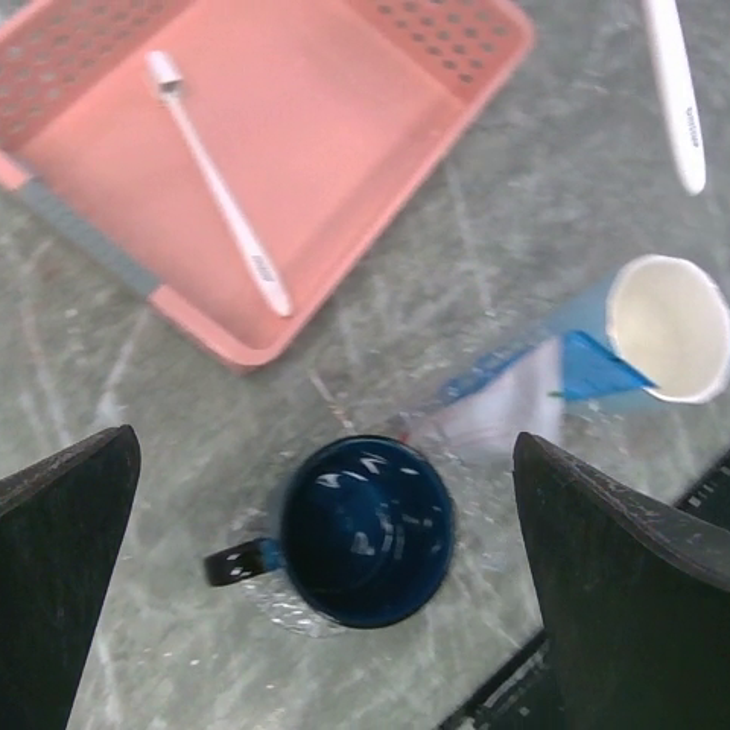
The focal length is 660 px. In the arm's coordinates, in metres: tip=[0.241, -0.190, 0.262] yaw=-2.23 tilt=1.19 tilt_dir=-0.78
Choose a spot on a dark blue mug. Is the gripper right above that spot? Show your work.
Dark blue mug: pixel (358, 540)
Going straight down, the gripper lands at: (219, 516)
Gap right in the image ~ 0.079 m
Gap up in the image ~ -0.012 m
Image right, in the arm's axes = (cos(yaw), sin(yaw)) = (cos(-2.23), sin(-2.23)) = (-0.612, -0.790)
Image up, in the arm's axes = (-sin(yaw), cos(yaw)) = (0.790, -0.612)
Move = gap right * image right + gap up * image up = 0.079 * (-0.612, -0.790) + (-0.012) * (0.790, -0.612) = (-0.058, -0.055) m
Goal = tip + move = (0.241, -0.190) + (-0.058, -0.055) = (0.183, -0.245) m
Length of the move = sqrt((-0.058)**2 + (-0.055)**2) = 0.080 m
Lined up (within 0.02 m)? 0.080 >= 0.02, so no
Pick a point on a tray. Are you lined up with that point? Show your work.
Tray: pixel (339, 87)
Going straight down, the gripper lands at: (219, 516)
Gap right in the image ~ 0.062 m
Gap up in the image ~ 0.296 m
Image right, in the arm's axes = (cos(yaw), sin(yaw)) = (cos(-2.23), sin(-2.23)) = (-0.612, -0.790)
Image up, in the arm's axes = (-sin(yaw), cos(yaw)) = (0.790, -0.612)
Move = gap right * image right + gap up * image up = 0.062 * (-0.612, -0.790) + 0.296 * (0.790, -0.612) = (0.196, -0.230) m
Goal = tip + move = (0.241, -0.190) + (0.196, -0.230) = (0.437, -0.420) m
Length of the move = sqrt(0.196**2 + (-0.230)**2) = 0.302 m
Lined up (within 0.02 m)? 0.302 >= 0.02, so no
